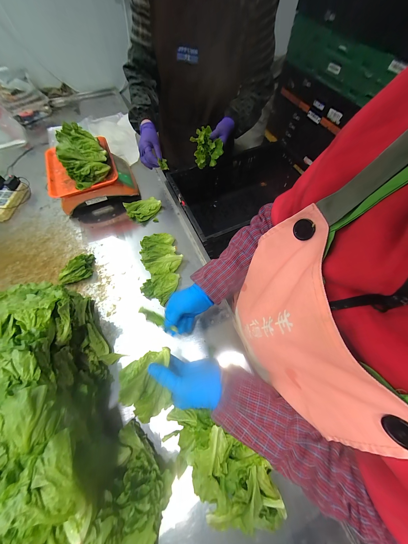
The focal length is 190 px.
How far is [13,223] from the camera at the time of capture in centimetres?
73.5

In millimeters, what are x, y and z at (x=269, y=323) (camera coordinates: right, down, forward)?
(83, 64, 233)

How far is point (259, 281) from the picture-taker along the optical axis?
28.4cm

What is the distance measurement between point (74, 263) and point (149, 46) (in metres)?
0.747

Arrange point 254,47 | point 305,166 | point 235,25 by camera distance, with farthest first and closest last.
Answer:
point 305,166 > point 254,47 > point 235,25

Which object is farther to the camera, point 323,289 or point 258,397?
point 258,397

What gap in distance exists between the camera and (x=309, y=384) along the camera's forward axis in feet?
0.706

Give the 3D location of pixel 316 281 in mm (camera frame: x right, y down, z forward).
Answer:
(108, 9, 178)

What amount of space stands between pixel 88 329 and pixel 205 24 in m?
0.850

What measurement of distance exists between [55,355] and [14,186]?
80.3 cm

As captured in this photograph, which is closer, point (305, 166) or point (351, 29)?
point (351, 29)

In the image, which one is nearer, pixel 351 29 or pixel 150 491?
pixel 150 491

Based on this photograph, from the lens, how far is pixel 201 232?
65.4 cm

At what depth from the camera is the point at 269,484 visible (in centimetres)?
35.9

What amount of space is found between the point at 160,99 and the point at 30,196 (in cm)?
67.5

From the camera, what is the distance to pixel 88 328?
0.491 m

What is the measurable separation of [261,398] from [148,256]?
1.541ft

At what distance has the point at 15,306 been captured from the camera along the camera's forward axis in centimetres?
37.3

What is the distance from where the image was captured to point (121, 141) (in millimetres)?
914

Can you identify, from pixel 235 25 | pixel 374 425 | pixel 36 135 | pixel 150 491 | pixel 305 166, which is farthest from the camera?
pixel 36 135

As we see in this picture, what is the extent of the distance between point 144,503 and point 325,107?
1355mm

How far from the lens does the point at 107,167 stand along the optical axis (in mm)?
657

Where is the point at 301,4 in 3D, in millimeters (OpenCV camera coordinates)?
(386, -1061, 735)
